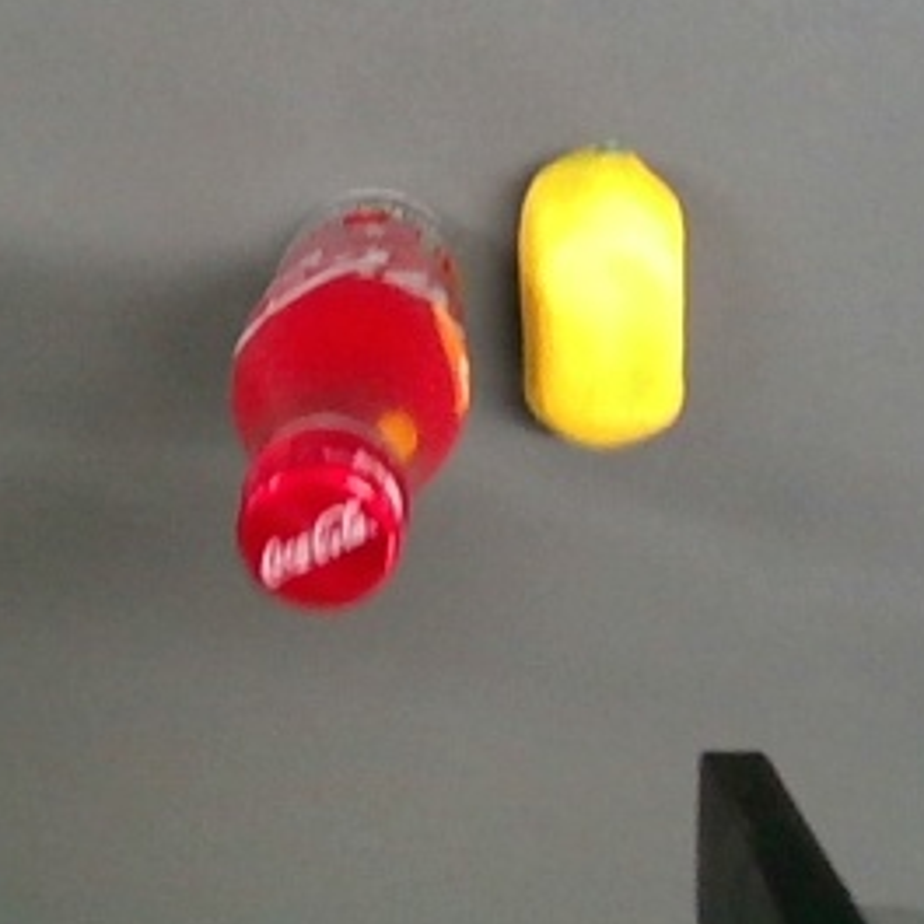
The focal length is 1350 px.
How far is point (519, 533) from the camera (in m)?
0.417
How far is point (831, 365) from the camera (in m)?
0.400
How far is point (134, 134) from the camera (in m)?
0.388
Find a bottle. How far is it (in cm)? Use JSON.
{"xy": [351, 386], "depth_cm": 25.5}
